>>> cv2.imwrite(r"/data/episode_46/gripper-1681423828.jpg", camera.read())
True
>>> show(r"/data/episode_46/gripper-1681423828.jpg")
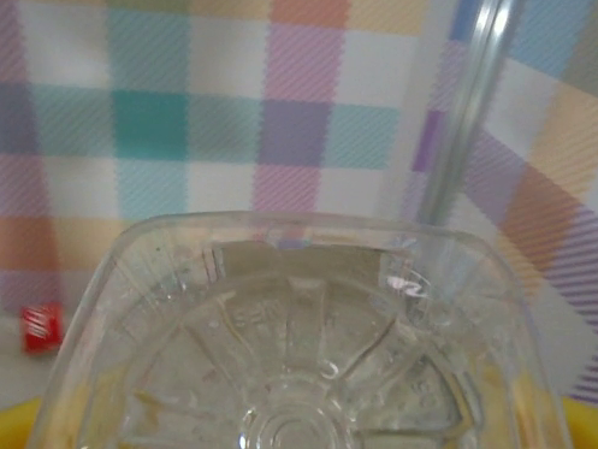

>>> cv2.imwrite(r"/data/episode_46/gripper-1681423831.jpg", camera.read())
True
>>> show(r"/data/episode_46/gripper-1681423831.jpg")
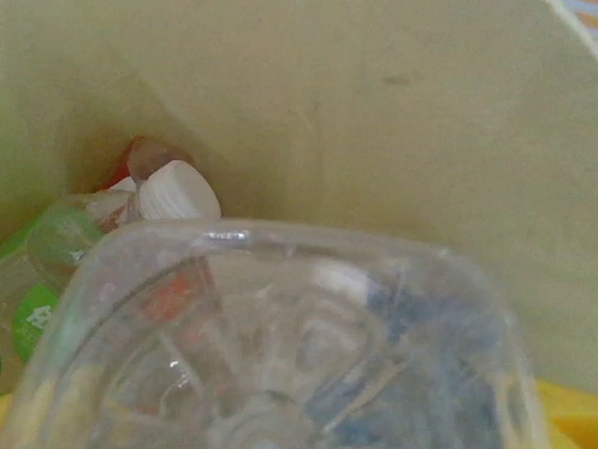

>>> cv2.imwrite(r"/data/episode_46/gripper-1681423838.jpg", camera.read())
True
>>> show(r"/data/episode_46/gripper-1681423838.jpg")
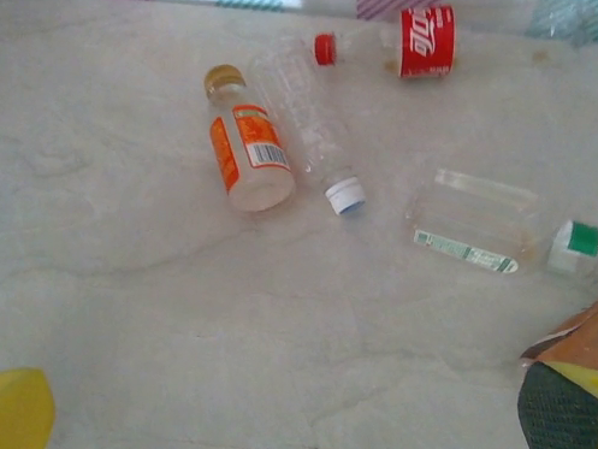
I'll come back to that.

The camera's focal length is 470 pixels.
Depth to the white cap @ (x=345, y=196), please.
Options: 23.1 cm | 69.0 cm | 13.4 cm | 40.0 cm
40.0 cm
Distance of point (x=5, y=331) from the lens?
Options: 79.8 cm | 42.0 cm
42.0 cm
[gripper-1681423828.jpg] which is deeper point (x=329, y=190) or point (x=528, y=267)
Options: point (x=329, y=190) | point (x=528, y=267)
point (x=329, y=190)
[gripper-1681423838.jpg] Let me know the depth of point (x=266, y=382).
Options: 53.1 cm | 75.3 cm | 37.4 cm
37.4 cm
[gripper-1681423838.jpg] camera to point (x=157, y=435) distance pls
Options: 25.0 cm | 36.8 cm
36.8 cm
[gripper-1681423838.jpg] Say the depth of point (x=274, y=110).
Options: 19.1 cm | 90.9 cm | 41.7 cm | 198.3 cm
41.7 cm
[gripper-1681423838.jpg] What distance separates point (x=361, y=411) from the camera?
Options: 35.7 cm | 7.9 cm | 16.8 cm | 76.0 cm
35.7 cm
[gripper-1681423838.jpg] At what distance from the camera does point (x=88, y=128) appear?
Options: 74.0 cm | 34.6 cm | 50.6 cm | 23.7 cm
50.6 cm
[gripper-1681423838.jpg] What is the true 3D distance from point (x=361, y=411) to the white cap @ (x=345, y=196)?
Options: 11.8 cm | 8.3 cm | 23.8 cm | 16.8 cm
16.8 cm
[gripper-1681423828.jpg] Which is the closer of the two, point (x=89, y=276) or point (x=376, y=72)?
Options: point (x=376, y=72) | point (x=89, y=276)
point (x=376, y=72)
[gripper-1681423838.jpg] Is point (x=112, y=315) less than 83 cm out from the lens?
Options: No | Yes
Yes
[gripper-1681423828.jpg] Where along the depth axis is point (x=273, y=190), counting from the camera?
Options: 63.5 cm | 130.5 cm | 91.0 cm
63.5 cm
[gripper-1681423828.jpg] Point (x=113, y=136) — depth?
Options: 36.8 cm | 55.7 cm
55.7 cm
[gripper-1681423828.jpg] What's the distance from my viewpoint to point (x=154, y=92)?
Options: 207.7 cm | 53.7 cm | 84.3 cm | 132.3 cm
53.7 cm
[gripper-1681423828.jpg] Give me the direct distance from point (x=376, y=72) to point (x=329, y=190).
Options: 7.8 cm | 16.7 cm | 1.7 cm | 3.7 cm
16.7 cm
